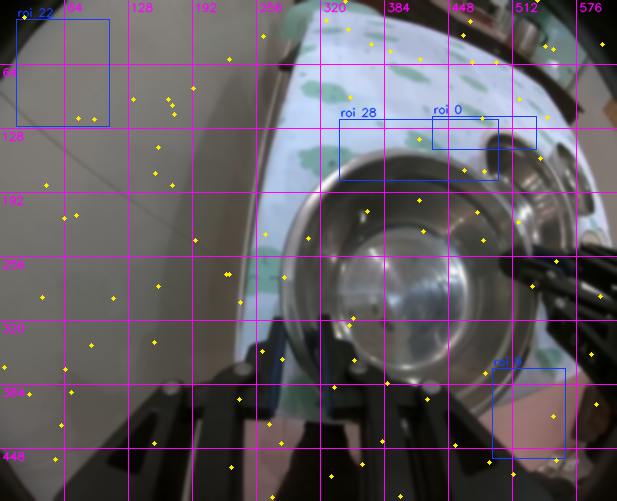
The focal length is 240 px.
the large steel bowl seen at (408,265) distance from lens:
17 cm
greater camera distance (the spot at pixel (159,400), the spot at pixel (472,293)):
the spot at pixel (472,293)
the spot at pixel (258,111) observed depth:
89 cm
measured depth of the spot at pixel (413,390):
7 cm
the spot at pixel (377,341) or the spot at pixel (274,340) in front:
the spot at pixel (274,340)
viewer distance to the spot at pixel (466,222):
15 cm
